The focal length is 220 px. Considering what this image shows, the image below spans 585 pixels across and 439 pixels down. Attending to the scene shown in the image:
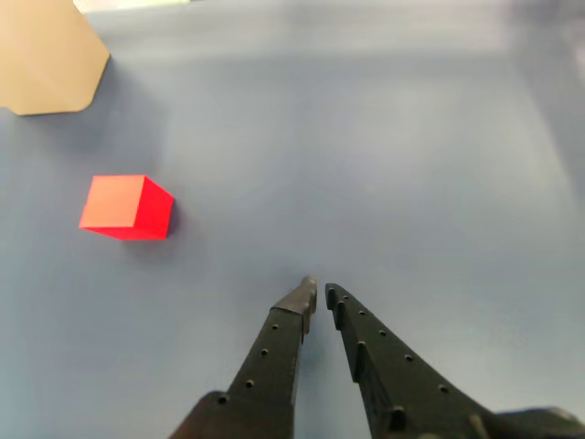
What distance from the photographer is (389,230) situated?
0.513 feet

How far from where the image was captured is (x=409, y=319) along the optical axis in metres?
0.14

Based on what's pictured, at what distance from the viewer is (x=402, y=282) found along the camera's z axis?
146 mm

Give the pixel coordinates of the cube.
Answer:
(125, 207)

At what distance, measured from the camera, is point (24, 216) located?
182 millimetres

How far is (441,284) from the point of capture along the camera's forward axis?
14.4 cm

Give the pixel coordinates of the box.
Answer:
(50, 55)

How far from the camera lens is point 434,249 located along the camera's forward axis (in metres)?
0.15
